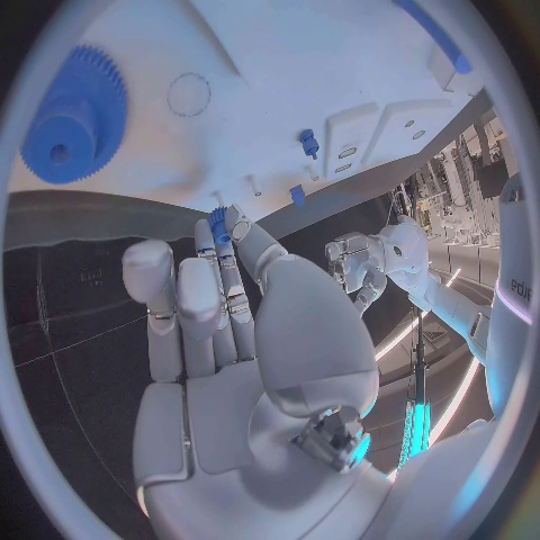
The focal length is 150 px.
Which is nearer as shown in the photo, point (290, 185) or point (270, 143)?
point (270, 143)

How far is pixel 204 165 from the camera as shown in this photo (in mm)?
110

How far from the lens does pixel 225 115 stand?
7.4 centimetres

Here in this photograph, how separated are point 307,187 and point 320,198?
0.343 ft

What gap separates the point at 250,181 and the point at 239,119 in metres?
0.08

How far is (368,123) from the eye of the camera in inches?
3.93

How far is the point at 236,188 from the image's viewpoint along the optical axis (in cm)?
16.8

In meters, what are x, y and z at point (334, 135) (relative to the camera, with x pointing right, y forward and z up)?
(0.065, 0.112, 0.101)

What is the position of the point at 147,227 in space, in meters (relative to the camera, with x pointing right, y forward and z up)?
(-0.150, 0.158, 0.043)

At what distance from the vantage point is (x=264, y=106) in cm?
7.7

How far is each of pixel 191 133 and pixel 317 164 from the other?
0.510 ft

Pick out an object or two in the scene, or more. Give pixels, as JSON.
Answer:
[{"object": "small blue peg", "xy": [218, 225]}]

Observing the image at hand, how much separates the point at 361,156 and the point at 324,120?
0.11m

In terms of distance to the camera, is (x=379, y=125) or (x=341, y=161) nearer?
(x=379, y=125)

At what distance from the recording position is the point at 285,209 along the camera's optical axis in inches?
12.58

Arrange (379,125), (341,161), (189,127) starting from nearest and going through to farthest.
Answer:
(189,127) → (379,125) → (341,161)

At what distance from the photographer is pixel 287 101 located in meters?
0.08

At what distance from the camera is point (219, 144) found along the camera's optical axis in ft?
0.31
